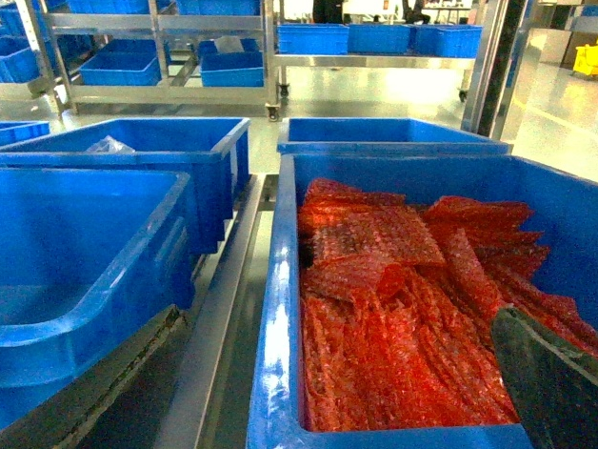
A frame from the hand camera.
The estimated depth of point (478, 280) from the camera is 36.9 centimeters.
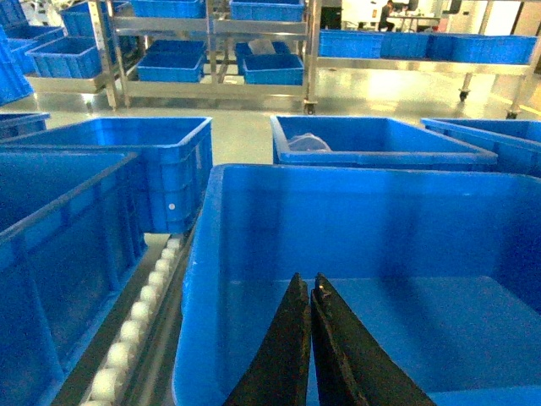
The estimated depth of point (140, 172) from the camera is 56.6 centimeters.
